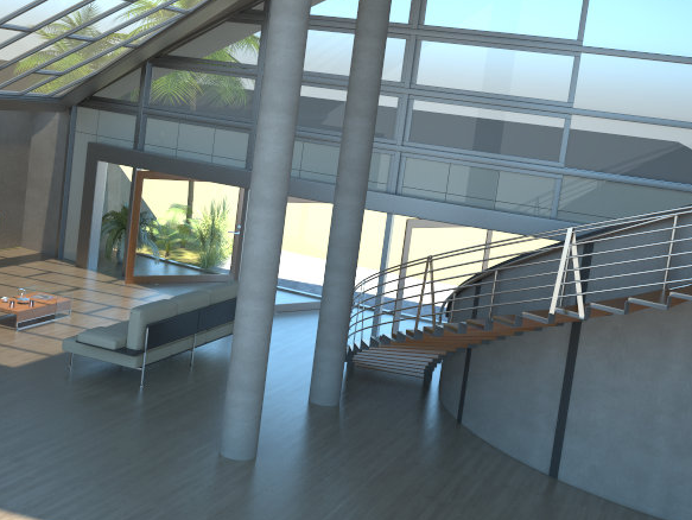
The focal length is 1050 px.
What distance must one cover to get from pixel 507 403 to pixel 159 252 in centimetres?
846

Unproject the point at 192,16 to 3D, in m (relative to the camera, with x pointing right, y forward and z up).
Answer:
(-2.38, 16.16, 3.80)

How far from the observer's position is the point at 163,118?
18.0 meters

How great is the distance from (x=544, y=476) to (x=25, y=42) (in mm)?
9319

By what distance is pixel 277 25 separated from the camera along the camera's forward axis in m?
9.88

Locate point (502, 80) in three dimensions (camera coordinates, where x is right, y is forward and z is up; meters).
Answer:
(2.32, 15.55, 2.66)

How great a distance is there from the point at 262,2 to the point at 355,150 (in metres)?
5.70

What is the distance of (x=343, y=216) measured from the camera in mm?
12333

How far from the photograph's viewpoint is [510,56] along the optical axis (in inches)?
609

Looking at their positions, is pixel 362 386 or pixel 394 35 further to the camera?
pixel 394 35

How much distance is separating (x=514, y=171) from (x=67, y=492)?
8.76 meters

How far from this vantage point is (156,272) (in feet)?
60.4

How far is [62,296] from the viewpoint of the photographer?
15.0 meters

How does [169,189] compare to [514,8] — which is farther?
[169,189]

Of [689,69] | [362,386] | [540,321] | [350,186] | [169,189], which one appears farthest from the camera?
[169,189]

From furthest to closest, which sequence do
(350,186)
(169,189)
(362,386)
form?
1. (169,189)
2. (362,386)
3. (350,186)

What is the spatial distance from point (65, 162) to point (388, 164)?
6.62 meters

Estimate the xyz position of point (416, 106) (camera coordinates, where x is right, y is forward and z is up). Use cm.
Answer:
(107, 1603, 235)

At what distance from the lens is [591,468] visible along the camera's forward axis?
35.8 feet

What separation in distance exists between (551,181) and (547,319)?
6160 millimetres

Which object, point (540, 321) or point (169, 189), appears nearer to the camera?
point (540, 321)

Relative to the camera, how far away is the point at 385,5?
1198cm

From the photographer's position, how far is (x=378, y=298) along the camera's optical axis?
16513 millimetres
